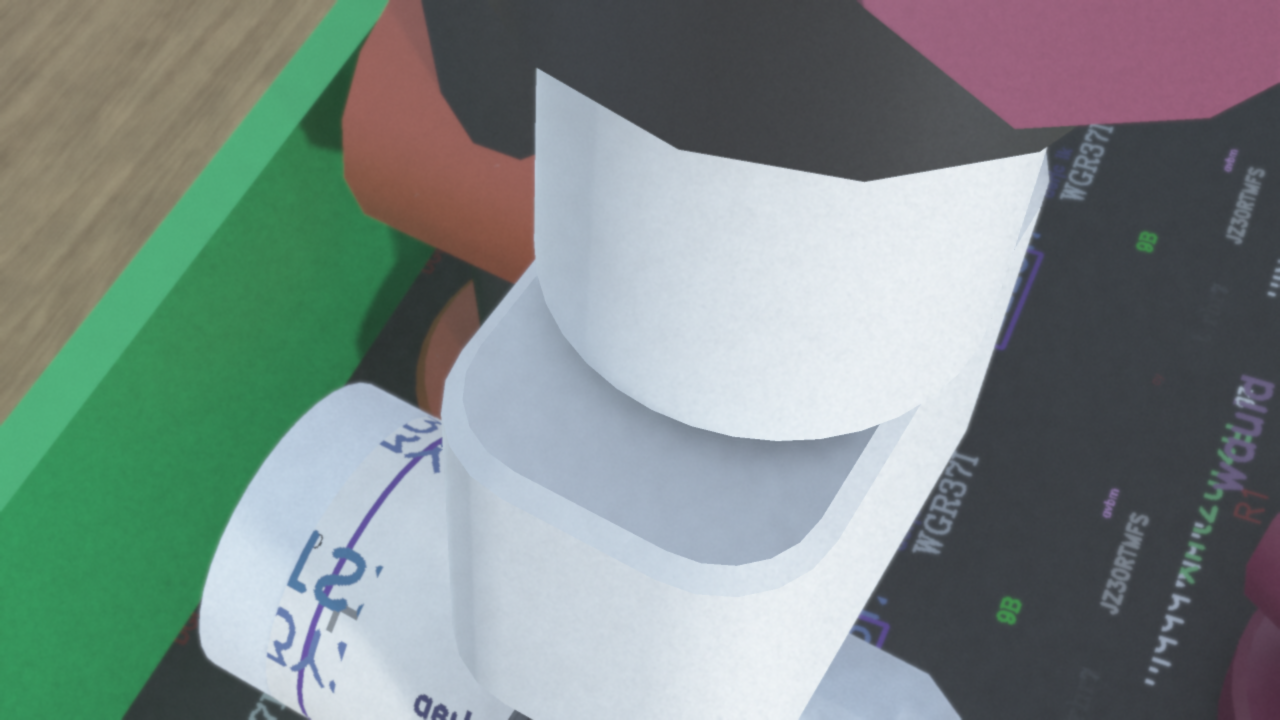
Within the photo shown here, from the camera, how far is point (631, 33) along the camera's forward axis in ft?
0.556

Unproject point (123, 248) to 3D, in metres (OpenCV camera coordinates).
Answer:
(-0.556, -0.120, 2.100)

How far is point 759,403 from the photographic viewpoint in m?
0.220

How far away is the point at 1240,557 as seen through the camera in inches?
29.32

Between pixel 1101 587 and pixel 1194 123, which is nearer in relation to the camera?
pixel 1101 587

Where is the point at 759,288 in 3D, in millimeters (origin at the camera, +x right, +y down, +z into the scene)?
(12, -7, 203)

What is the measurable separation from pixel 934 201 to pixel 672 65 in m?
0.039

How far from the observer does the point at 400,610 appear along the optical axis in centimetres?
33.9

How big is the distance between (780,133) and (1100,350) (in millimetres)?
663

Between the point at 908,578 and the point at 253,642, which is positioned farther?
the point at 908,578

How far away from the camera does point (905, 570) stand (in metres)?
0.747

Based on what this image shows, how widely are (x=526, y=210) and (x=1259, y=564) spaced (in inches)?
10.29

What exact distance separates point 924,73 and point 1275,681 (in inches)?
22.02

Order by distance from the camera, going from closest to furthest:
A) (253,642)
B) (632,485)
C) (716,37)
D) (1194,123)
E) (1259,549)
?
1. (716,37)
2. (632,485)
3. (253,642)
4. (1259,549)
5. (1194,123)

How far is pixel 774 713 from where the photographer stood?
251 mm

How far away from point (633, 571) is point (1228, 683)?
0.516 m

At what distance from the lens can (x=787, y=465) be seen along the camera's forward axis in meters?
0.227

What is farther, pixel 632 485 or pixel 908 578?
pixel 908 578

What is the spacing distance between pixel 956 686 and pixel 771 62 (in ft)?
1.896

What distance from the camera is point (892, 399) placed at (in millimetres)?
224

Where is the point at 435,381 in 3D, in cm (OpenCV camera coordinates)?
(-8.1, 0.8, 77.0)

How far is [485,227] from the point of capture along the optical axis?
0.645 m

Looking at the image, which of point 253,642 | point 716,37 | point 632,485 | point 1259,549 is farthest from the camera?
point 1259,549
